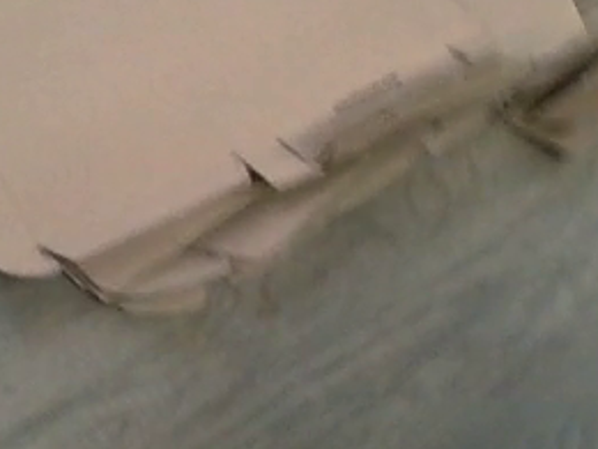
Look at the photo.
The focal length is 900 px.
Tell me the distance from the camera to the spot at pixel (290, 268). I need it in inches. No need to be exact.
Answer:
21 inches
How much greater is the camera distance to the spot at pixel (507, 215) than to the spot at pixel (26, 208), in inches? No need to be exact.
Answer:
3 inches
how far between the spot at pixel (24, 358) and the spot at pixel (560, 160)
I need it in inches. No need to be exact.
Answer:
15 inches
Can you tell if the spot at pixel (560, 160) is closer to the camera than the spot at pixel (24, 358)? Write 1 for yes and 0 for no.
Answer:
0
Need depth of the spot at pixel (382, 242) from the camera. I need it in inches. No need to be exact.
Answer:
22 inches
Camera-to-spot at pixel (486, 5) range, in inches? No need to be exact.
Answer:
25 inches
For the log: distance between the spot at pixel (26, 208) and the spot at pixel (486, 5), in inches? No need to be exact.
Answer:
13 inches
